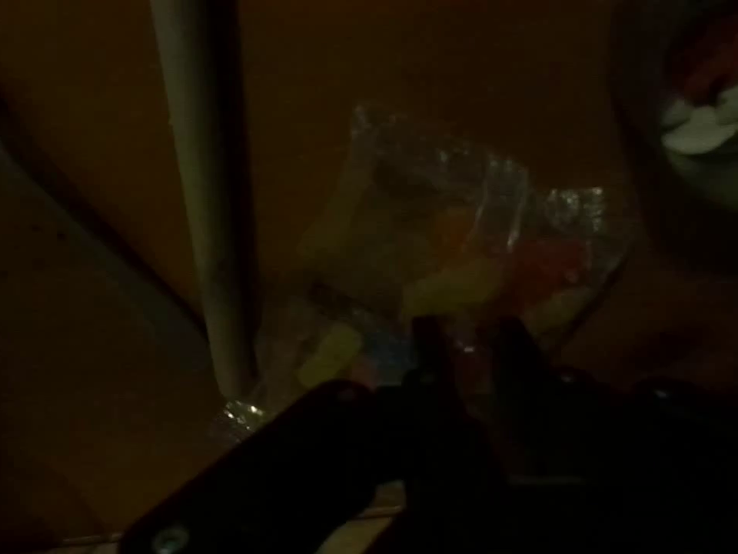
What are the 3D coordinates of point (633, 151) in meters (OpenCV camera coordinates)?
(0.070, -0.033, 0.149)

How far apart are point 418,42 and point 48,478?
0.775 ft

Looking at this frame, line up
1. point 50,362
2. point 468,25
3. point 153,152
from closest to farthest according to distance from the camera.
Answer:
point 468,25
point 153,152
point 50,362

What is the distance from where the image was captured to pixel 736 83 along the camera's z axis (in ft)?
0.422

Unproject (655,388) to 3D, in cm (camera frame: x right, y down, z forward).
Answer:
(6.1, 2.4, 12.1)

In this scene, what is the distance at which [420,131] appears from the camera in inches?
5.84

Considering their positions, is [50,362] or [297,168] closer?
[297,168]

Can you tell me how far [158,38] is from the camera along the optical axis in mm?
134

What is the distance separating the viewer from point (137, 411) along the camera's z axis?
0.217 m

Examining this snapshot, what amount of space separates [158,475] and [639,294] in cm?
20.2

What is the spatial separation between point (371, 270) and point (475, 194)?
3.8cm

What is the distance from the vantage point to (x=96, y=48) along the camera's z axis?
139 millimetres

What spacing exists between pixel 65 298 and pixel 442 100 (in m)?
0.136

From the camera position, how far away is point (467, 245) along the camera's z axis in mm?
164

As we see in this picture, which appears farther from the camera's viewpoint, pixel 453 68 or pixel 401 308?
pixel 401 308

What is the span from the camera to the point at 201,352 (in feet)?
0.648

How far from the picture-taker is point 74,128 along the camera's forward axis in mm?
152
